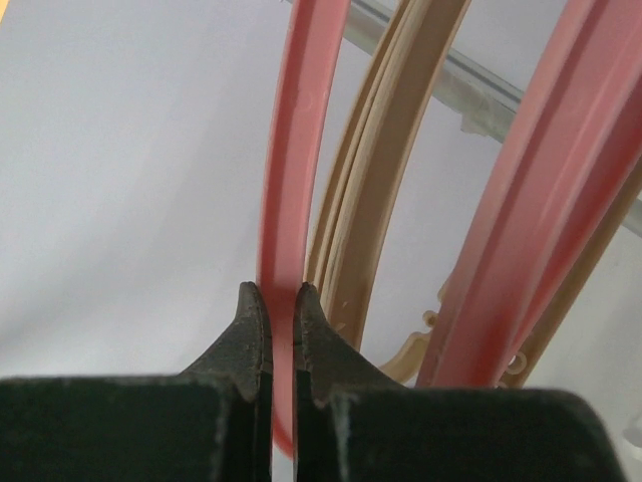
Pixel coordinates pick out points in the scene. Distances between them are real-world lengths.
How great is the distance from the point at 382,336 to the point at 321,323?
77.4cm

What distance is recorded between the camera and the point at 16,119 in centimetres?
67.0

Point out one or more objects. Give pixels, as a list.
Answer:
- pink hanger [300,150]

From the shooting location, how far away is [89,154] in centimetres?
69.7

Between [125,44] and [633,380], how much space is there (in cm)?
83.3

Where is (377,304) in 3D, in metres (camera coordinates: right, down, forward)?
(0.106, 0.122, 0.837)

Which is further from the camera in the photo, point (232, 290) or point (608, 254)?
point (232, 290)

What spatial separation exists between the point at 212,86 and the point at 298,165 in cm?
65.8

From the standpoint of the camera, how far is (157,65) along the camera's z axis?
2.273 ft

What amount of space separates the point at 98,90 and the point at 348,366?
75.7 cm

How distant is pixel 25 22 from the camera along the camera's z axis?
65.2 cm

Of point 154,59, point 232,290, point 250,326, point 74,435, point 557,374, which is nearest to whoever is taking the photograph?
point 74,435

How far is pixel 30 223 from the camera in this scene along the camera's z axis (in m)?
0.700

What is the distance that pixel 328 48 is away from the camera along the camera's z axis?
11.7 cm

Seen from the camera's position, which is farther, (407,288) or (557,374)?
(407,288)

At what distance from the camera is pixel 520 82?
0.752m

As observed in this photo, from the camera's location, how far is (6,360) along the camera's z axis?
0.733 meters

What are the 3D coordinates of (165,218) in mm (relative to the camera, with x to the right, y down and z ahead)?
(-272, -39, 736)
